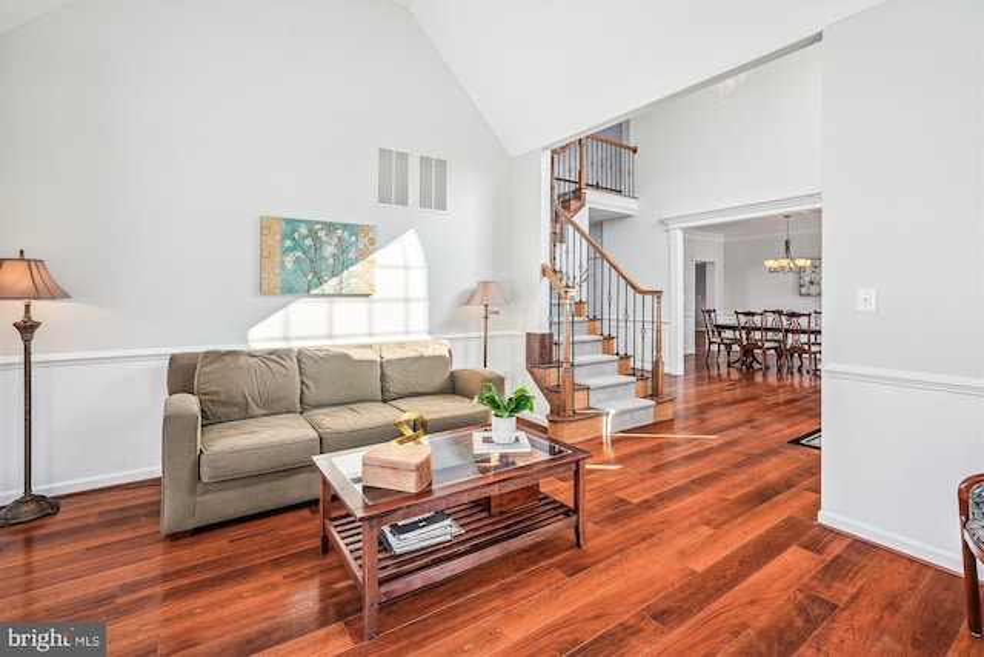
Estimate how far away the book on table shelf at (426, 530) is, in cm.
205.5
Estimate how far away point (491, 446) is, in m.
2.410
